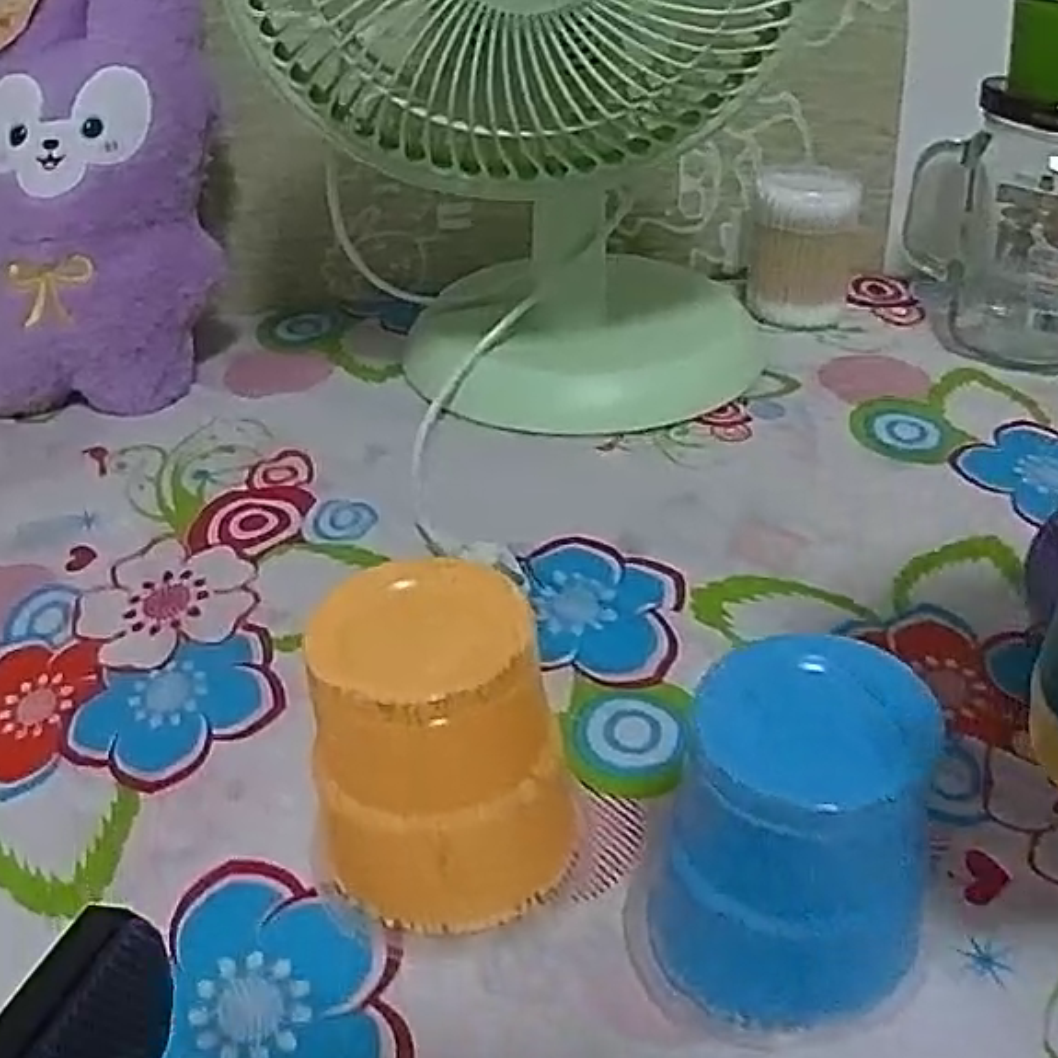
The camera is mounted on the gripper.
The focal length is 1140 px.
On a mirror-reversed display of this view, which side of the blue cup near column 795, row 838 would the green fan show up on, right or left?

right

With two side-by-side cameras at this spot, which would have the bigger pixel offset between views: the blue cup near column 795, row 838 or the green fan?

the blue cup

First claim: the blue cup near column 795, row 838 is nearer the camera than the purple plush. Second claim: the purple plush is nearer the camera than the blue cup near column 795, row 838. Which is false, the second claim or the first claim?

the second claim

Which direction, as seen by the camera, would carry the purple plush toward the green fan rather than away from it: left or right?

right

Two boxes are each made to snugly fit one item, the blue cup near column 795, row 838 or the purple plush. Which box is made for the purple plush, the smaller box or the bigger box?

the bigger box

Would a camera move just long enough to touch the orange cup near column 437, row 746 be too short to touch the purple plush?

yes

